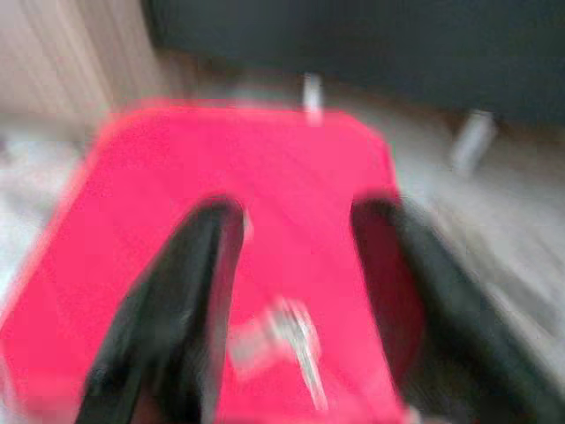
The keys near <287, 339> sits 20.1 cm from the camera.
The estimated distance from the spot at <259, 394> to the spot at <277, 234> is 10.2 cm.
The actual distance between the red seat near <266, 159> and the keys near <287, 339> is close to 15.1 cm.
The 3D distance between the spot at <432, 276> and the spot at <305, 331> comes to 15.3 cm.
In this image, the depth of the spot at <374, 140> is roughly 31.9 cm.
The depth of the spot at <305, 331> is 20.4 cm.
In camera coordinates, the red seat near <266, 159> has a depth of 29.7 cm.
